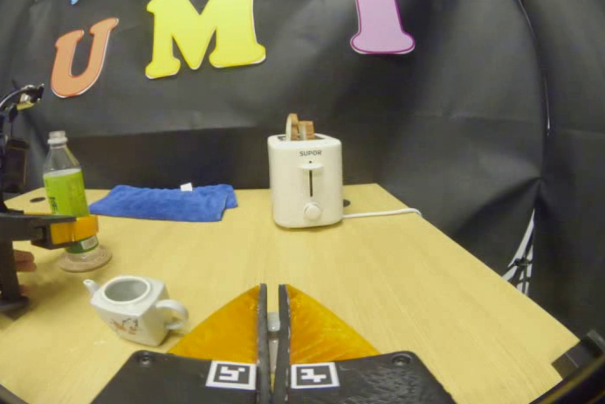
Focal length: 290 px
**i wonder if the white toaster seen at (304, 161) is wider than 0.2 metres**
No

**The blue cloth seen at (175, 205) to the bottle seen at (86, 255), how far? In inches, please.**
My estimate is 11.4 inches.

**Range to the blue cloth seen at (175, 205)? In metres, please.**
0.629 metres, roughly.

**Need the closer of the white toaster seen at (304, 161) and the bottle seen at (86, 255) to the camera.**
The bottle is closest.

